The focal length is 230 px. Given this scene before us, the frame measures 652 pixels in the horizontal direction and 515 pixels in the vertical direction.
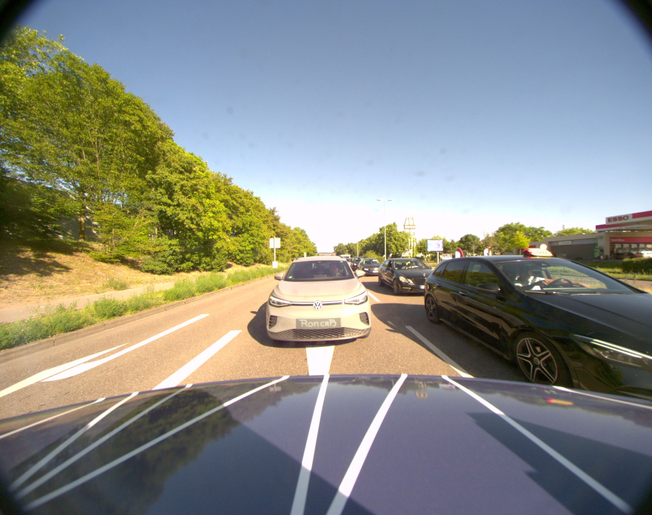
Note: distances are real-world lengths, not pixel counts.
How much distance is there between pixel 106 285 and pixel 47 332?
7495 mm

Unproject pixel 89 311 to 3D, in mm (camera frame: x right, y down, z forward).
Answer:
(-6975, 1508, 6725)

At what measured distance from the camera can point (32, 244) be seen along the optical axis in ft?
38.6

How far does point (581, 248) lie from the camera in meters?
37.7

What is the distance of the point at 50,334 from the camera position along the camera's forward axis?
4663 millimetres

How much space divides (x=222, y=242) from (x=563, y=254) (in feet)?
178

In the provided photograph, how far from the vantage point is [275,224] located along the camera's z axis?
46.6m

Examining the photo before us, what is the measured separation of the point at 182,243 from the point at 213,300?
8.01 metres

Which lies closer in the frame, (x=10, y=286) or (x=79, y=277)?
(x=10, y=286)

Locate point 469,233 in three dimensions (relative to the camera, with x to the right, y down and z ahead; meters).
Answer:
(40.09, -7.57, 64.68)

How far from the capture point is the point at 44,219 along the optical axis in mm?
10332

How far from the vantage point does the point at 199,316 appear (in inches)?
286

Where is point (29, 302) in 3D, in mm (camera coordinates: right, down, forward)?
(-9934, 1409, 7646)

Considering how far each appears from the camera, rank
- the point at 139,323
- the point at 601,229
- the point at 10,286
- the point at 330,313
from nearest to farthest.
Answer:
1. the point at 330,313
2. the point at 139,323
3. the point at 10,286
4. the point at 601,229

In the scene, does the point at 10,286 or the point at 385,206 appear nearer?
the point at 10,286

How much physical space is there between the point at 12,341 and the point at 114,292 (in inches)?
299

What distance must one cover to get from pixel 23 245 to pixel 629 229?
66.1 meters

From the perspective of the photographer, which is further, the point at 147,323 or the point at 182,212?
the point at 182,212

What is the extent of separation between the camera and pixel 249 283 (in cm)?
1567

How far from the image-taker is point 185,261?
17508 millimetres

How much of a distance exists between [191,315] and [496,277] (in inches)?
320

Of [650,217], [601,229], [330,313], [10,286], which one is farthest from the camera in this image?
[601,229]

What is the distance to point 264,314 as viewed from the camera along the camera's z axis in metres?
3.94
